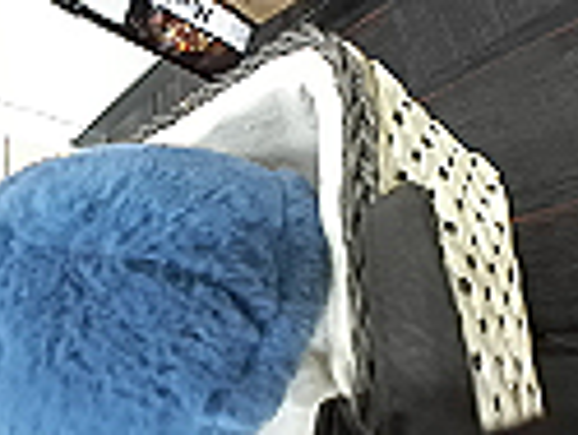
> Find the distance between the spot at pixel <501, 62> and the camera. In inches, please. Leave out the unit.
31.1
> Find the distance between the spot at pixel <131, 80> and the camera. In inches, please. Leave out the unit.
66.5
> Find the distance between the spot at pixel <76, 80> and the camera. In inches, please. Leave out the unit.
64.1
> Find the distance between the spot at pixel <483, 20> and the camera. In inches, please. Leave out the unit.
32.7
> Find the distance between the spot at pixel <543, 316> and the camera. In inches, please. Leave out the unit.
26.0
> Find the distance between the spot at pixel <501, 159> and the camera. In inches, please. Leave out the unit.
29.7
